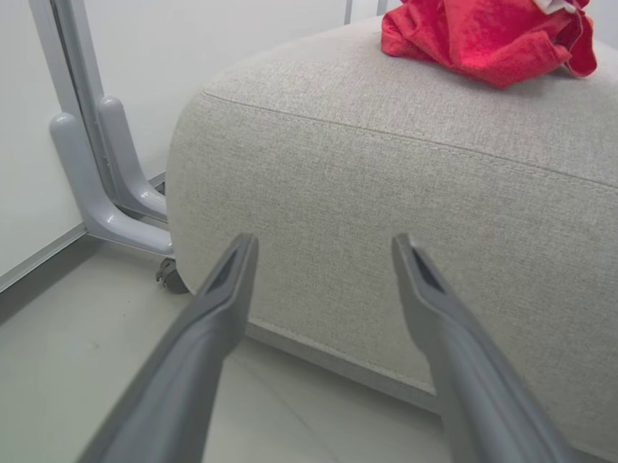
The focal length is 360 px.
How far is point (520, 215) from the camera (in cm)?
22.6
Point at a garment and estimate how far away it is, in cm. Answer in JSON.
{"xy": [493, 21], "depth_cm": 25.7}
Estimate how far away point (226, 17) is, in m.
0.716
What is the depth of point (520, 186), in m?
0.226
